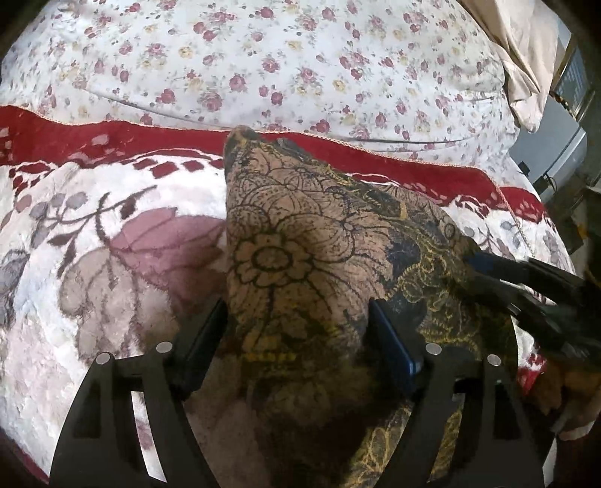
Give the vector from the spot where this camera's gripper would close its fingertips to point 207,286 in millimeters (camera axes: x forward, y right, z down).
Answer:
(8, -57, -9)

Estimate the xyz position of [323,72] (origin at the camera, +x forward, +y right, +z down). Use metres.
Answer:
(0.303, 0.043, -0.289)

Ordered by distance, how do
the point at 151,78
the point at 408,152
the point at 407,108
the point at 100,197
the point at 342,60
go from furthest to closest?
the point at 408,152 > the point at 407,108 > the point at 342,60 > the point at 151,78 > the point at 100,197

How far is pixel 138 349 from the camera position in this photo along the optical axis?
0.100m

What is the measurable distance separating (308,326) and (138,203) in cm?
17.6

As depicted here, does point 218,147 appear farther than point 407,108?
No

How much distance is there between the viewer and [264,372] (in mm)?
78

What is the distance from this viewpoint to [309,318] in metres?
0.089

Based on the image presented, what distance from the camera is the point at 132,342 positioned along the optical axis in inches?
3.95

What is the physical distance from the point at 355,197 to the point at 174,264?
5.22 inches

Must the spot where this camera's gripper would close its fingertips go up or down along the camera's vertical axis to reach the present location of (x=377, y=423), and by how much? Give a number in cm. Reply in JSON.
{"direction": "down", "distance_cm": 4.0}

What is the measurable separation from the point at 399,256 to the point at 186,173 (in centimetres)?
20.9

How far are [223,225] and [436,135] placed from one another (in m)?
0.493

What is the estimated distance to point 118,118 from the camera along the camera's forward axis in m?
0.246

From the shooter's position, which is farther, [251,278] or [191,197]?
[191,197]

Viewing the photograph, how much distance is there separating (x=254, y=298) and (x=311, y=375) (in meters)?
0.039

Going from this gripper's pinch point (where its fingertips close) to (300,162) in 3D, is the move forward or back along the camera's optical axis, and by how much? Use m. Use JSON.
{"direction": "forward", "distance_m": 0.027}

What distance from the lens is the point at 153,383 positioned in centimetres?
5.4

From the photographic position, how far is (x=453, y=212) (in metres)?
0.351

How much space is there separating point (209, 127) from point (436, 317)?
37.3 centimetres

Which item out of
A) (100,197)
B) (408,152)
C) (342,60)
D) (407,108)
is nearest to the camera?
(100,197)

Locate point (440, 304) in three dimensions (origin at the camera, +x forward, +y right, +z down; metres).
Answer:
(0.131, 0.096, 0.039)

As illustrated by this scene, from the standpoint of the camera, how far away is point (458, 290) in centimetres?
13.8

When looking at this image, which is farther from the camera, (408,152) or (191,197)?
(408,152)

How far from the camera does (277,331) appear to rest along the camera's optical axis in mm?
85

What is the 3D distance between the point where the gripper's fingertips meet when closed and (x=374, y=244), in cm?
5.8

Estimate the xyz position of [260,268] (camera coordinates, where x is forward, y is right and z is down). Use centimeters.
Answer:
(9.9, -1.6, 1.0)
